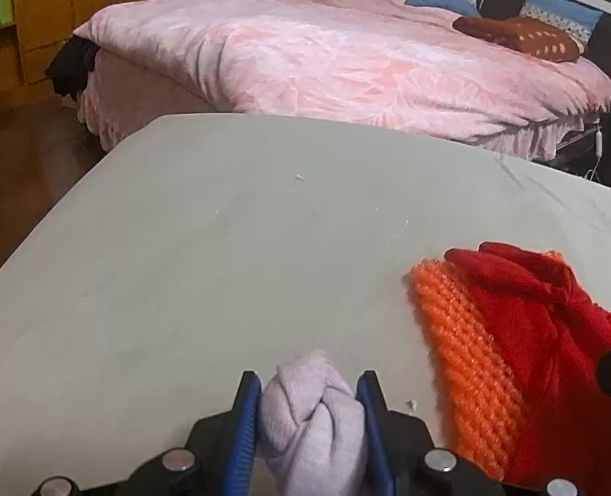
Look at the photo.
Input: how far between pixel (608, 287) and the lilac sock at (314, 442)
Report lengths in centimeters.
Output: 28.7 centimeters
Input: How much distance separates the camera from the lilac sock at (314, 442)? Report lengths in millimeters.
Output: I'd say 86 millimeters.
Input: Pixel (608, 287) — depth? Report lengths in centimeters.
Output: Depth: 25.3 centimeters.
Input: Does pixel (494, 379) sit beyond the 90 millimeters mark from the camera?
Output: Yep
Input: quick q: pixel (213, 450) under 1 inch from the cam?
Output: Nope
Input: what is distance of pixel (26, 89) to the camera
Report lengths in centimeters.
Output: Looks like 224.9 centimeters.
